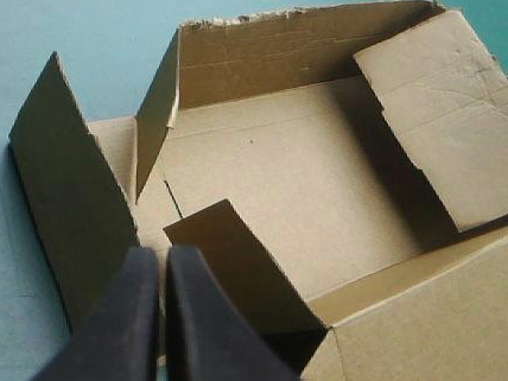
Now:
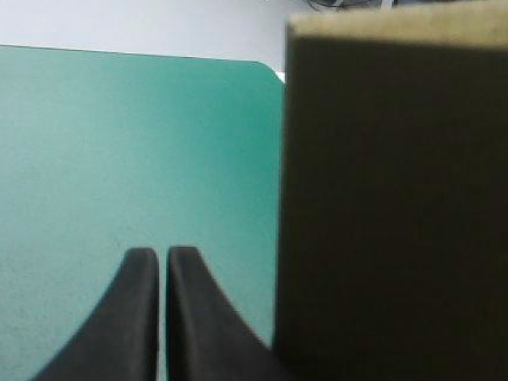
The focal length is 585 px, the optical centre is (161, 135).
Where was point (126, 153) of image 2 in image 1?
hidden
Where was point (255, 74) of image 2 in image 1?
out of view
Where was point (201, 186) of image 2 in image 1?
hidden
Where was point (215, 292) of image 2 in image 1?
on the gripper
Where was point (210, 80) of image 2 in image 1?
out of view
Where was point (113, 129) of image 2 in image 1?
hidden
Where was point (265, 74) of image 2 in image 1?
out of view
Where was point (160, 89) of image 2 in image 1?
out of view
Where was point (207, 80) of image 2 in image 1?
out of view
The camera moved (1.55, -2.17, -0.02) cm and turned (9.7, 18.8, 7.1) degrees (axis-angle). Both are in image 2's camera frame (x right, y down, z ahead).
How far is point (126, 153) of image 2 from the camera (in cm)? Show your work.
Same point in image 1: hidden, so can't triangulate
Depth ≈ 65.3 cm
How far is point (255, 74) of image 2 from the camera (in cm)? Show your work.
Same point in image 1: out of view, so can't triangulate
Depth ≈ 98.7 cm
